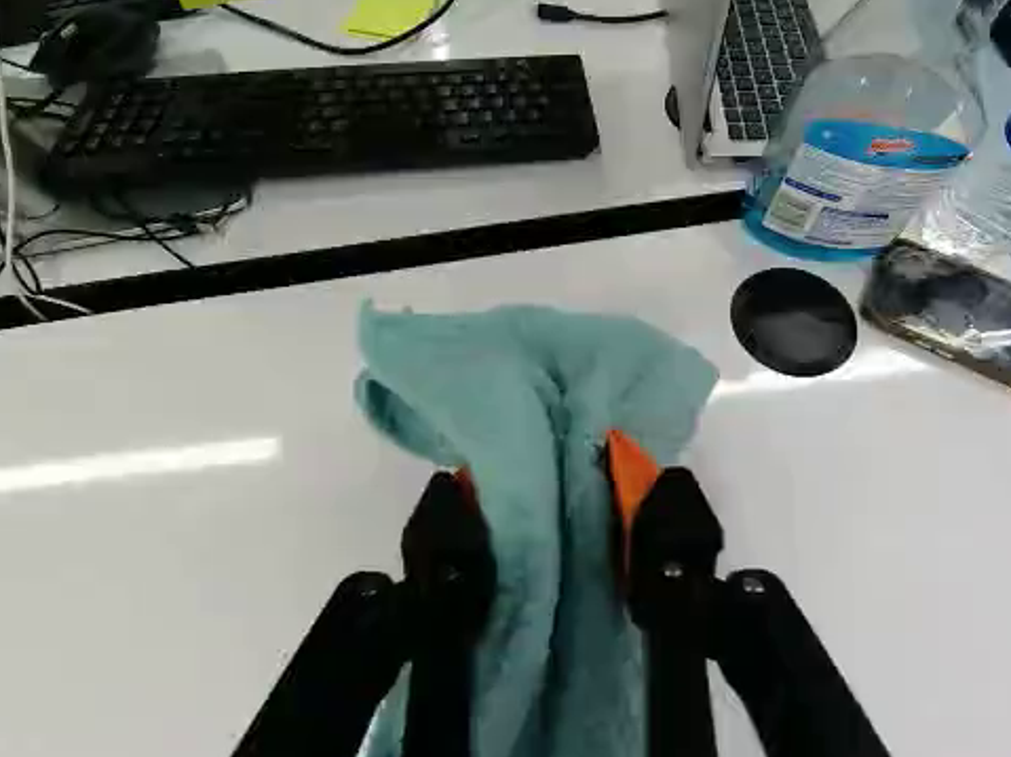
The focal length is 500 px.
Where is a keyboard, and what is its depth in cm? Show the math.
Pixel: (345, 112)
Edges: (56, 145), (592, 106)
Apparent span = sqrt((592 - 56)**2 + (145 - 106)**2) = 537 px
Physical span ~ 43.1 cm
Depth = focal length * physical span / apparent span = 500 * 43.1 / 537 = 40.1 cm
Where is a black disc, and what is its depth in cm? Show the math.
Pixel: (796, 319)
Edges: (731, 322), (855, 322)
Apparent span = 855 - 731 = 124 px
Physical span ~ 9.1 cm
Depth = focal length * physical span / apparent span = 500 * 9.1 / 124 = 36.7 cm
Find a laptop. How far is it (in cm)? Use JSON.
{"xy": [758, 30], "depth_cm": 47.1}
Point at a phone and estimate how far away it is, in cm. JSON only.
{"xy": [990, 319], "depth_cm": 35.6}
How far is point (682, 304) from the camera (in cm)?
37.7
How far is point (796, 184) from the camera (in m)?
0.335
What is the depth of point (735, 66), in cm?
44.7
